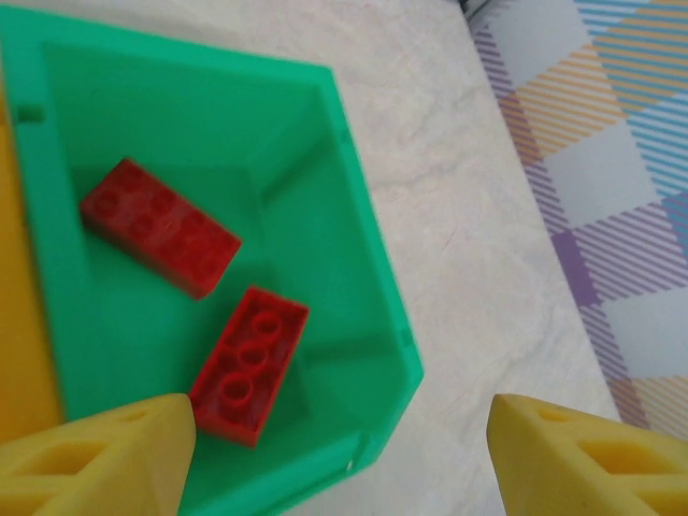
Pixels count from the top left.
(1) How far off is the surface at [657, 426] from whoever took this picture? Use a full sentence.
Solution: The distance from the camera to the surface at [657, 426] is 451 millimeters.
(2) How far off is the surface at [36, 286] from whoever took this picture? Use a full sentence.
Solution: The distance from the camera to the surface at [36, 286] is 106 millimeters.
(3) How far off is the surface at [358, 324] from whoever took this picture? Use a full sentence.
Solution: The distance from the camera to the surface at [358, 324] is 185 millimeters.
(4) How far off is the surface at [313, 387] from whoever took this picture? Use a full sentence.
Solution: The distance from the camera to the surface at [313, 387] is 217 millimeters.
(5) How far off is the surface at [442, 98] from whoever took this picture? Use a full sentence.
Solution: The distance from the camera to the surface at [442, 98] is 378 millimeters.
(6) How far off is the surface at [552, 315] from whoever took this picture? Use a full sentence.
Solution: The distance from the camera to the surface at [552, 315] is 380 millimeters.
